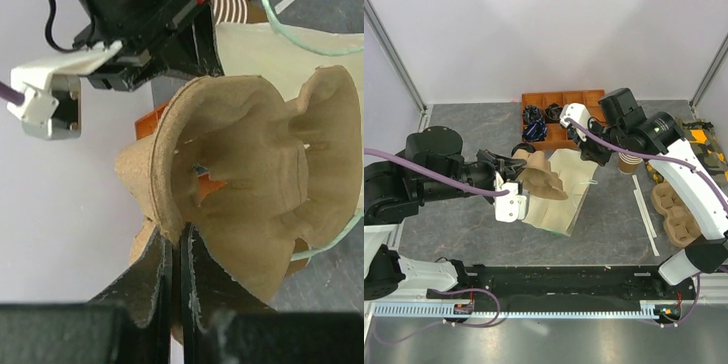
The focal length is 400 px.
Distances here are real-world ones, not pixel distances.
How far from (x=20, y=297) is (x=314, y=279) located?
1.664 ft

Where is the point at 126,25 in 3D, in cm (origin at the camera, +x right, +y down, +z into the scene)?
(-3.6, -10.3, 25.9)

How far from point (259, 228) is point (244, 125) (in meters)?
0.049

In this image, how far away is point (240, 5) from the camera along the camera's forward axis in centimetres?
58.8

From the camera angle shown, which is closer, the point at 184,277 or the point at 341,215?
the point at 184,277

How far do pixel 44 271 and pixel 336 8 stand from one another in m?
0.666

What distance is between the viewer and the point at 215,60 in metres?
0.337

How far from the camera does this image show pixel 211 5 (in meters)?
0.304

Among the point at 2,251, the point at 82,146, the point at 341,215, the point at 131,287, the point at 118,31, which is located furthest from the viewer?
the point at 82,146

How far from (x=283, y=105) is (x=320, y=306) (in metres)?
0.510

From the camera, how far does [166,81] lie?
0.905m

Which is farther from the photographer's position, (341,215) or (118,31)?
(118,31)

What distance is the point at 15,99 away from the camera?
0.695 feet

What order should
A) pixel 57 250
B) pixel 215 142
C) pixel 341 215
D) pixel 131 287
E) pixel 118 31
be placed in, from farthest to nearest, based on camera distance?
1. pixel 57 250
2. pixel 118 31
3. pixel 341 215
4. pixel 215 142
5. pixel 131 287

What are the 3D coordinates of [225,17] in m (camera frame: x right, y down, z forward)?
(0.064, -0.239, 0.573)

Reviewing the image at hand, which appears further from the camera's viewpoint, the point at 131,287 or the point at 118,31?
the point at 118,31

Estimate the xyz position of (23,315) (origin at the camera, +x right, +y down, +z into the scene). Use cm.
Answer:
(-1.4, 1.2, 3.4)

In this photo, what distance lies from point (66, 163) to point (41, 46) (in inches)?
9.72

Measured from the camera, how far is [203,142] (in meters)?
0.173

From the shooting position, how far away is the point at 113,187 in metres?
0.864

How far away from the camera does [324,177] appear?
223mm

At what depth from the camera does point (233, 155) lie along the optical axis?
0.182 metres

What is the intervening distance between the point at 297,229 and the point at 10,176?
658 mm
